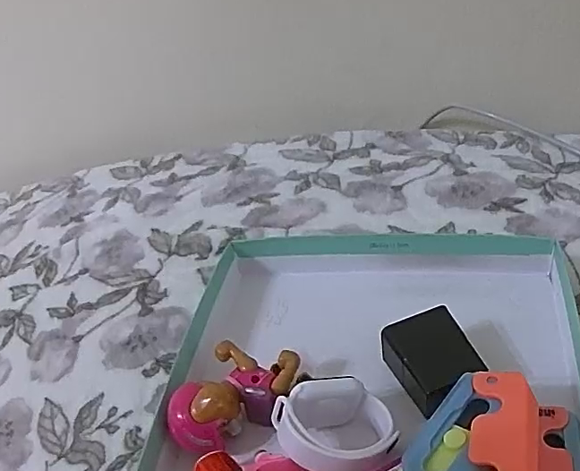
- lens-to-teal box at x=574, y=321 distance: 11 inches
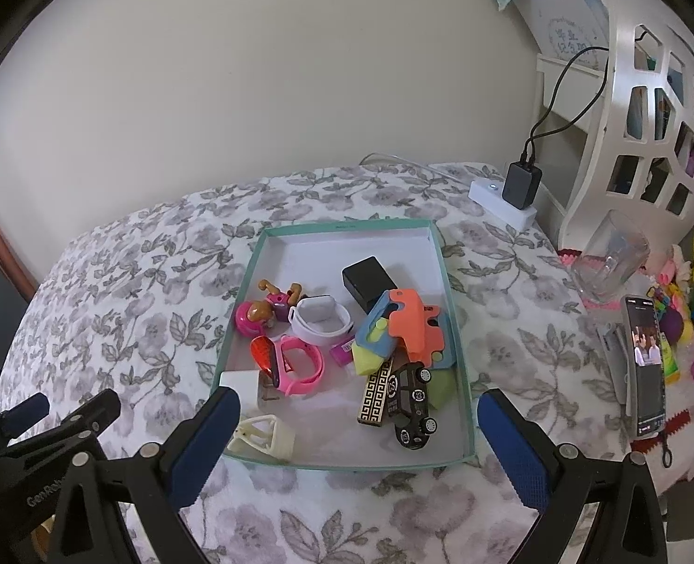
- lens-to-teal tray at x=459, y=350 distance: 10 inches
